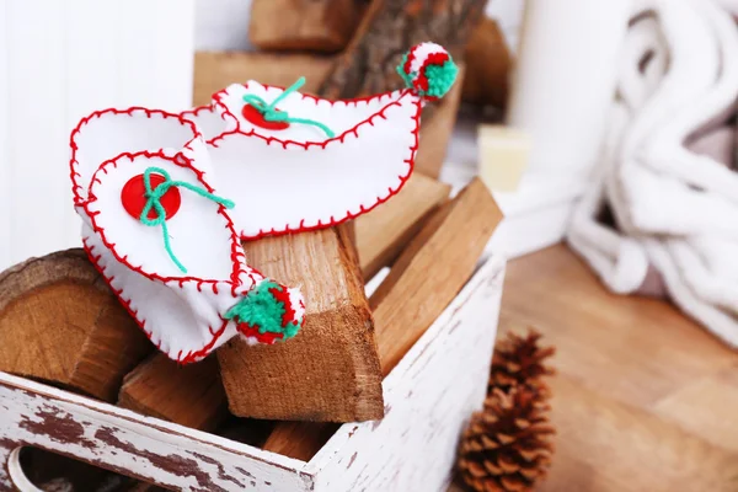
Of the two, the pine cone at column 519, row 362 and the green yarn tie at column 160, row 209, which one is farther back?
The pine cone is farther.
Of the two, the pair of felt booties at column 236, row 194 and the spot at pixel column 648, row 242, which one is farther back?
The spot at pixel column 648, row 242 is farther.
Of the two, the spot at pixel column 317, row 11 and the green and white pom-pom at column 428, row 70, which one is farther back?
The spot at pixel column 317, row 11 is farther.
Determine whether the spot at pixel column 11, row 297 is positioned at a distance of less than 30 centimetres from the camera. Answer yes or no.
no
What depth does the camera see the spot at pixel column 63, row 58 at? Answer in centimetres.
68.1 centimetres or so.
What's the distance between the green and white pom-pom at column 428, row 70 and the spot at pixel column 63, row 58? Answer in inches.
Roughly 9.0 inches.
